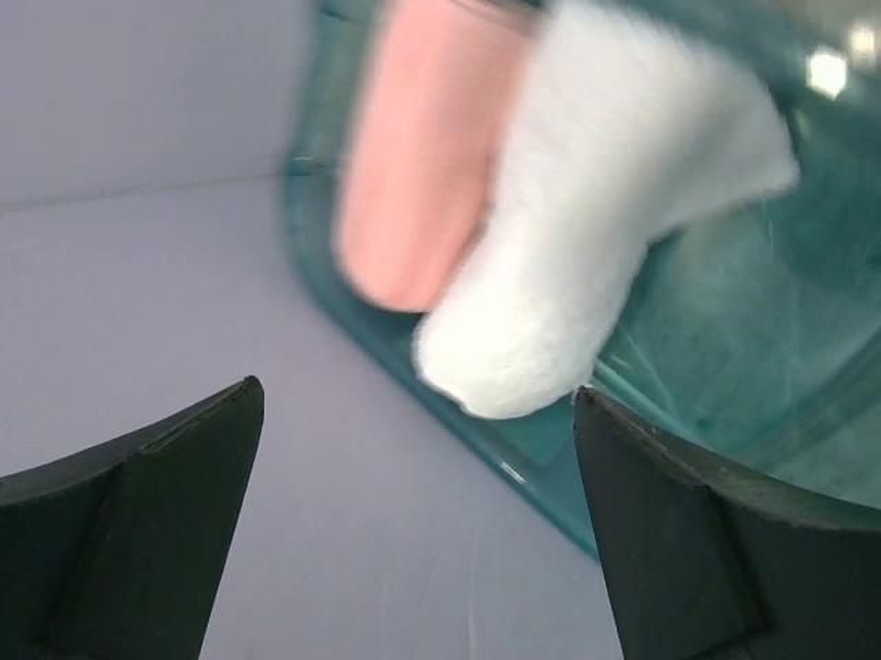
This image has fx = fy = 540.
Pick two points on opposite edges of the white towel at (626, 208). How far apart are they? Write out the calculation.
Real size ≈ 19.7 cm
Opposite edges: (544, 406), (696, 40)
Size in the image = √((696 - 544)² + (406 - 40)²) = 396 px
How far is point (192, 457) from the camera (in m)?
0.106
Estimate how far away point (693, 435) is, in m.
0.336
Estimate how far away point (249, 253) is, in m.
0.390
